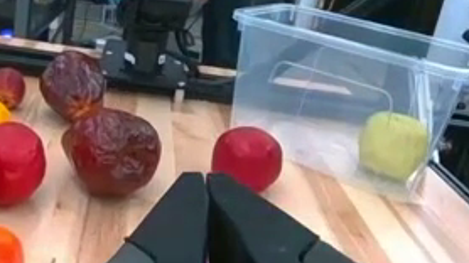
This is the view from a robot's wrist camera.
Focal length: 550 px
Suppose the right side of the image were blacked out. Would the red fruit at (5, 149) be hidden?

no

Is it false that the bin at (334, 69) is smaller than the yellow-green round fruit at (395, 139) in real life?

yes

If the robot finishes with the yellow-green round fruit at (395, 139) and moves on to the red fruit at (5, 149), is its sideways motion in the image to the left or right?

left

